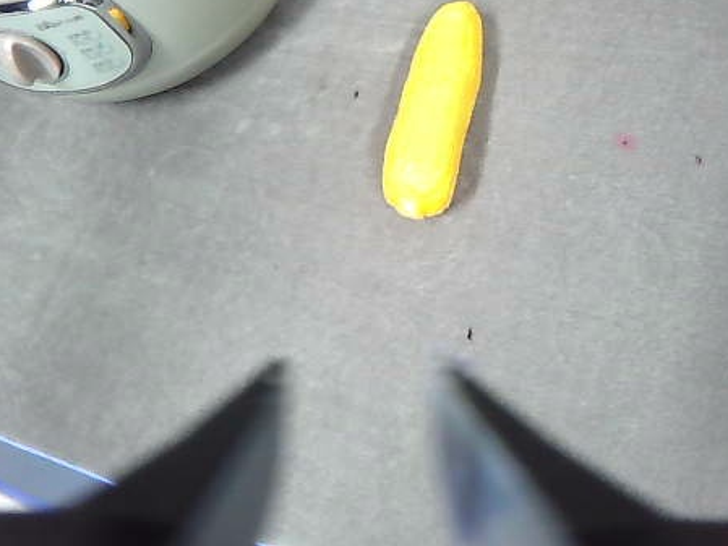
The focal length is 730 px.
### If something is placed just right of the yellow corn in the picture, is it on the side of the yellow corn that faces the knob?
No.

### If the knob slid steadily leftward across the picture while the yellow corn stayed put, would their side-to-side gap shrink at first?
No.

